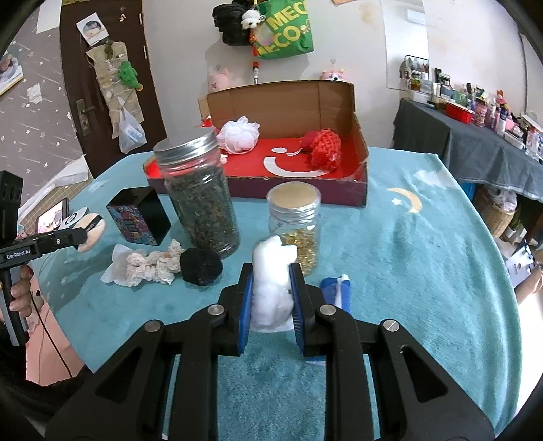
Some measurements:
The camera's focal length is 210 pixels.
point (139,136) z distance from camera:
119 centimetres
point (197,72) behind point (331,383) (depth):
116 centimetres
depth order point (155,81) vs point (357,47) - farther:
Point (155,81)
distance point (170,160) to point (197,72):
154 centimetres
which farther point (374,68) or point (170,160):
Point (374,68)
